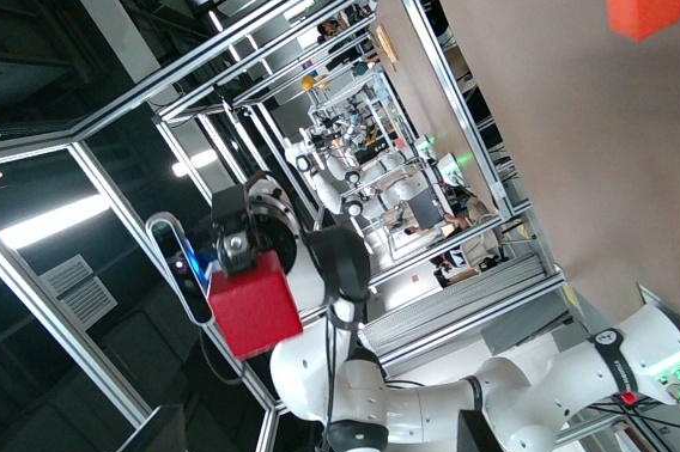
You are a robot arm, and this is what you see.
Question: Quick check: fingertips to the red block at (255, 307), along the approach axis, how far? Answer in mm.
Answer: Still 237mm.

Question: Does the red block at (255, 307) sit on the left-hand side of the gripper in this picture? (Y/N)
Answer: Y.

